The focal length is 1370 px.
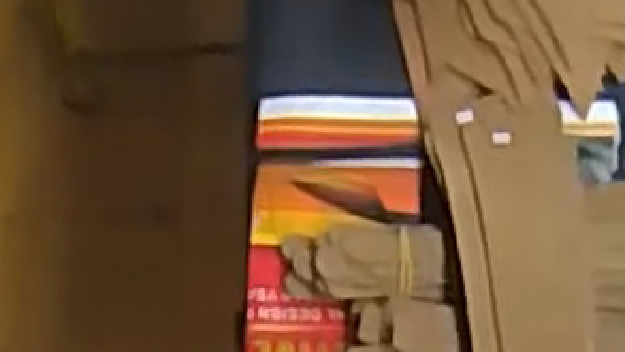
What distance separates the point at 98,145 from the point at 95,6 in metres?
0.171

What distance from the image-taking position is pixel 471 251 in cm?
65.1

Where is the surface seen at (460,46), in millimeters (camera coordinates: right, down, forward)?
(78, -68, 724)

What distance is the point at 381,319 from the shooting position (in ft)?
2.079

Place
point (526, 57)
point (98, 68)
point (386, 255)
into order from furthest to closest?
1. point (98, 68)
2. point (526, 57)
3. point (386, 255)

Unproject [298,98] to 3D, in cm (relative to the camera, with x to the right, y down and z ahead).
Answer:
(-0.7, -4.0, 72.2)

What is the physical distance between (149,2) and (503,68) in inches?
36.48

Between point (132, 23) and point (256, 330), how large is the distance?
971 millimetres

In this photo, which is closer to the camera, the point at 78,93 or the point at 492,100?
the point at 492,100

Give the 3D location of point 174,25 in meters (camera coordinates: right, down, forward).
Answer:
(-0.154, -0.168, 1.551)

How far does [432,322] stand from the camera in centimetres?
63.5

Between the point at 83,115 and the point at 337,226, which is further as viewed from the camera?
the point at 83,115

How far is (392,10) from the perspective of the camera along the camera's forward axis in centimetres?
73.6

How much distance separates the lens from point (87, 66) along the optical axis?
1.592 m

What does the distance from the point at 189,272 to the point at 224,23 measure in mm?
275

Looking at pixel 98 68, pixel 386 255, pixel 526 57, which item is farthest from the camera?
pixel 98 68

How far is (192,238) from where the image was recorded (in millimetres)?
1505

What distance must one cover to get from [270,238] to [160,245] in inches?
33.84

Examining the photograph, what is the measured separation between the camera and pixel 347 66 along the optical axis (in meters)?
0.736

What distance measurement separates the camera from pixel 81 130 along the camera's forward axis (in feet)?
5.290

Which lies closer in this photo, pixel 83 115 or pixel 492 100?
pixel 492 100

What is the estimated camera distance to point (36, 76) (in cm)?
164.2

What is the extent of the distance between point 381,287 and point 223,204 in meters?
0.842
